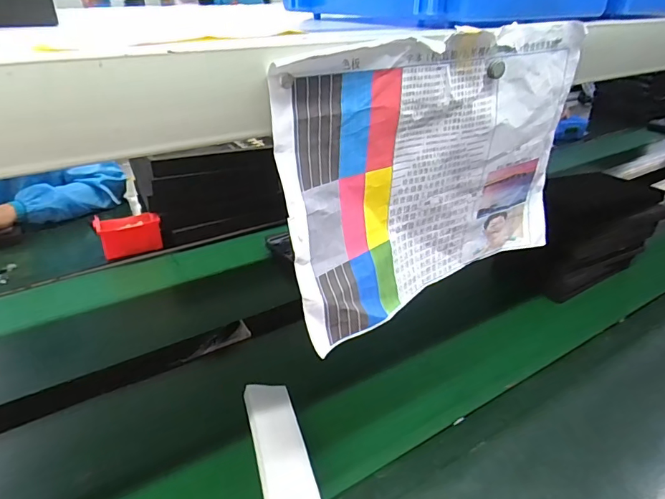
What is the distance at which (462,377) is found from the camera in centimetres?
69.0

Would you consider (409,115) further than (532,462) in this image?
No

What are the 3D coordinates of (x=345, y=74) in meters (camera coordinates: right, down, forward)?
(0.008, -0.106, 0.276)

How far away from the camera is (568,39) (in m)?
0.366

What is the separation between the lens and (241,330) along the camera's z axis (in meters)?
0.752

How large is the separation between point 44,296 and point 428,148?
2.679 feet

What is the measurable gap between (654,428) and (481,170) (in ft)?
1.518

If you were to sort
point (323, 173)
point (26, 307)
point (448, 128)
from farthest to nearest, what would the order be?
1. point (26, 307)
2. point (448, 128)
3. point (323, 173)

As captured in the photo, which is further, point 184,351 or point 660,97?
point 660,97

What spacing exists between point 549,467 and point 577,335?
0.350 m

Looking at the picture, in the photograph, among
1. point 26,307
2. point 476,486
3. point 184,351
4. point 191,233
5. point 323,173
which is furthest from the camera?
point 191,233

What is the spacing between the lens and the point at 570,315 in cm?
87.2

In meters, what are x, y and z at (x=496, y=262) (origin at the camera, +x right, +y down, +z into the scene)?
(0.351, 0.028, 0.979)

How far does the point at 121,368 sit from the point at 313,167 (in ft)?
1.733

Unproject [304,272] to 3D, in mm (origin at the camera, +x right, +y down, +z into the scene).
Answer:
(-18, 15, 305)

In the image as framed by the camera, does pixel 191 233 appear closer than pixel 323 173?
No

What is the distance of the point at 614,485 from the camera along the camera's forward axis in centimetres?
51.8

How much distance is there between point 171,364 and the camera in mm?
701

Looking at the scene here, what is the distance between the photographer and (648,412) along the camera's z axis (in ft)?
2.030

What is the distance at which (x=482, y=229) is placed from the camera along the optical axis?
0.434m

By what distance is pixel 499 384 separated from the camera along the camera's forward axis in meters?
0.653

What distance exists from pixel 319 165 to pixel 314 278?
0.076 meters

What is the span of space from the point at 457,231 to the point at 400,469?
0.290m
